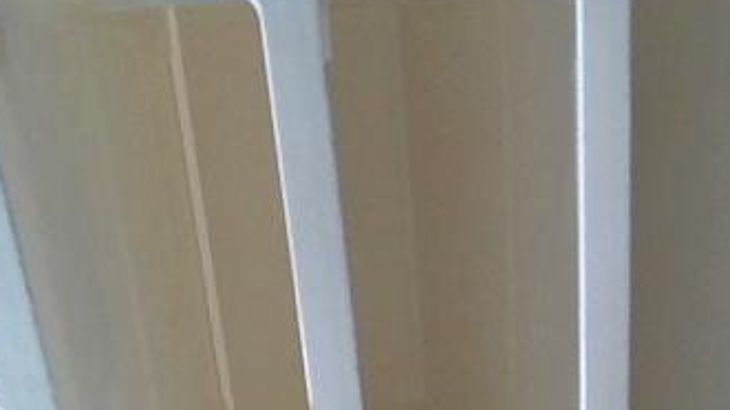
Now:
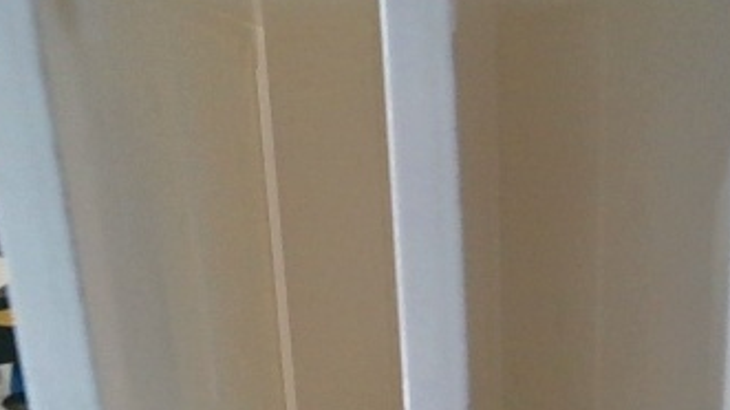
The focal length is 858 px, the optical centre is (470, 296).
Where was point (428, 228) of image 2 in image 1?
[312, 225]
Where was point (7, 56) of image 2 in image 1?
out of view
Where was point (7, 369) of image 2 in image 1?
out of view
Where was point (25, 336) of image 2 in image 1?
out of view
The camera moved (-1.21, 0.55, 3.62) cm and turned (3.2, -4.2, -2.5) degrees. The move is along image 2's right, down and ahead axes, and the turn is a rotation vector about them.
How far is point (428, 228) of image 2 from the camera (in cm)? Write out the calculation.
Match in image 1: (312, 225)
Lens distortion: small
Corrected for the turn = (312, 225) rotated by (-3.2, 4.2, 2.5) degrees = (379, 268)
Parallax in x = 379 - 428 = -49 px
Pixels from centre = 379 - 470 = -91 px
Depth = (focal length · move right - pixels from centre · move ahead) / parallax = (858 · (-1.21) - (-91) · 3.62) / (-49) = (-1038.18 - (-329.42)) / (-49) = -708.76 / (-49) = 14.5 cm
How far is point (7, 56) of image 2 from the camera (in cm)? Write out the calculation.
Match in image 1: out of view, so can't triangulate
Estimated depth ≈ 13.5 cm
